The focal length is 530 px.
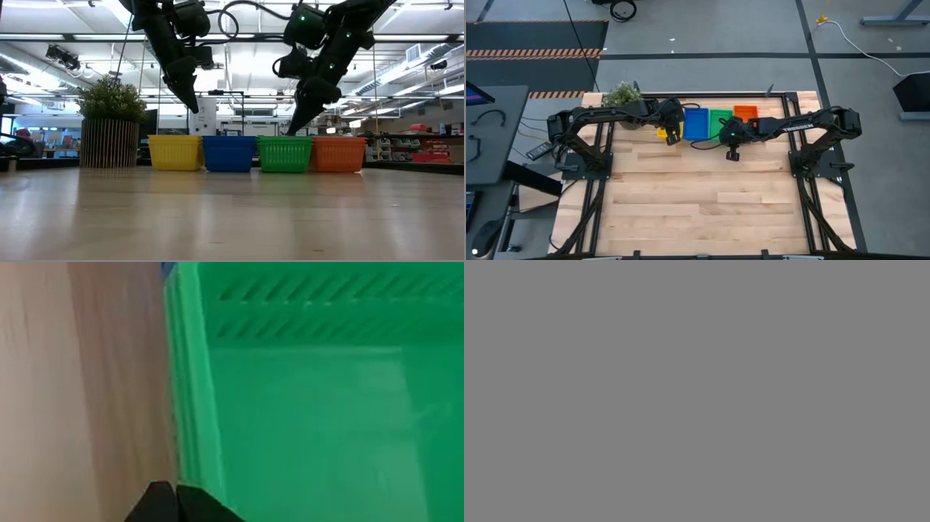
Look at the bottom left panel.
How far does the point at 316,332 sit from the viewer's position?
196 millimetres

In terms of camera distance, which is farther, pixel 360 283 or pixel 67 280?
pixel 67 280

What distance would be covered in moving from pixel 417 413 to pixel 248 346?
7.3 centimetres

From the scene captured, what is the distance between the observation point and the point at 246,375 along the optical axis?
198 millimetres

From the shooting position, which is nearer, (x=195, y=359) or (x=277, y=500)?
(x=195, y=359)

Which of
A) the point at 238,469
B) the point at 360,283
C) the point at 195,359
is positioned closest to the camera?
the point at 195,359

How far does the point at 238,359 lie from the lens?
198mm

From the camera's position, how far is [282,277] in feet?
0.50

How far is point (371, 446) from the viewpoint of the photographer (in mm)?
211

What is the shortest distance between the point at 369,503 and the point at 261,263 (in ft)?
0.35

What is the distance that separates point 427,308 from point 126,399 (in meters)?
0.11

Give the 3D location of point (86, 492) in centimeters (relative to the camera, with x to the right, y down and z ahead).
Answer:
(-5.1, 3.5, 17.7)

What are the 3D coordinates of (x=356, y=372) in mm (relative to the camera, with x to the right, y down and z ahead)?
(46, -7, 214)

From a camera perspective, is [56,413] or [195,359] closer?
[195,359]

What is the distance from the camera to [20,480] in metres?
0.17

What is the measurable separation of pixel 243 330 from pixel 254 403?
0.095 ft

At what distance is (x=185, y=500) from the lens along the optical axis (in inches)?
3.72

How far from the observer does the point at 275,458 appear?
196 mm

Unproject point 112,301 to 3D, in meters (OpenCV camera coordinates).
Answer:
(-0.046, -0.035, 0.196)

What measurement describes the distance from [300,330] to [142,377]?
58 millimetres

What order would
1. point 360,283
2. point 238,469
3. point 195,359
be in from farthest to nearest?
point 238,469, point 360,283, point 195,359

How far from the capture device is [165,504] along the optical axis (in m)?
0.09

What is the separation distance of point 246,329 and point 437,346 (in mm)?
89
